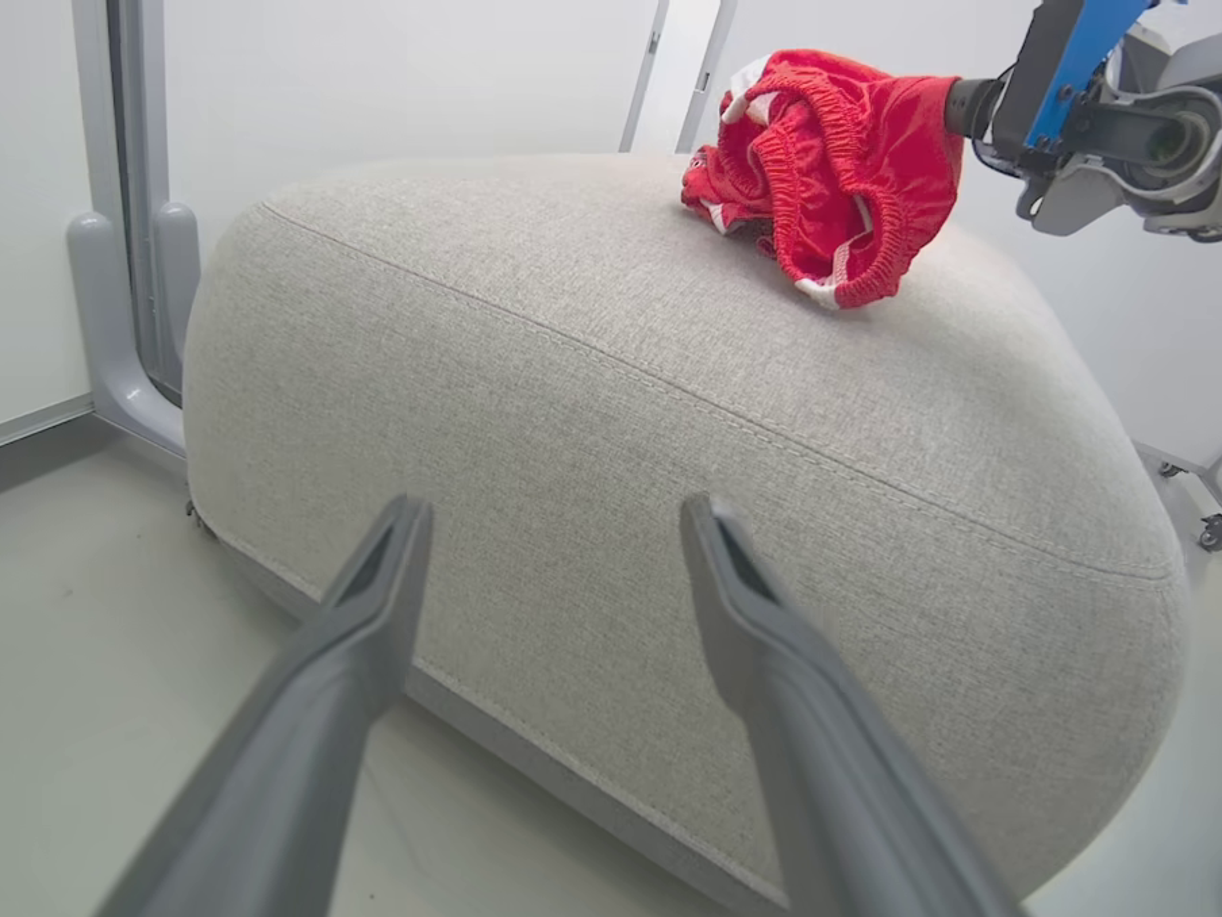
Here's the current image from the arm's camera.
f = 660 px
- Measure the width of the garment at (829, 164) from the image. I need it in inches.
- 5.2 in
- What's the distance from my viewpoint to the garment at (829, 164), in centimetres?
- 32.2 cm
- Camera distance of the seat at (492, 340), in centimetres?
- 30.6 cm
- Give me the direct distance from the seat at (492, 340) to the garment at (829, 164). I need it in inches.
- 7.4 in
